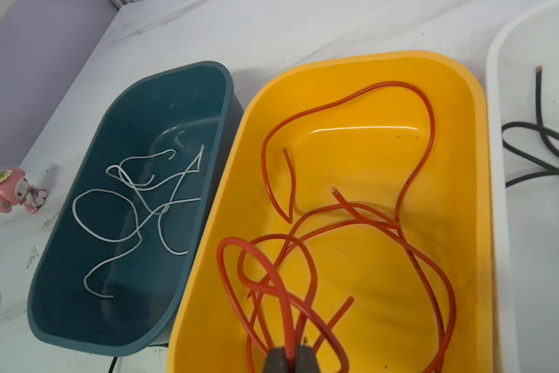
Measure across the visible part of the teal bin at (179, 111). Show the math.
True size ≈ 24.3 cm
Opposite edges: (86, 351), (180, 67)
Size in the image = √((180 − 86)² + (351 − 67)²) = 299 px
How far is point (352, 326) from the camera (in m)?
0.200
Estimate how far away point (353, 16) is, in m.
0.330
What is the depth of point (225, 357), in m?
0.202
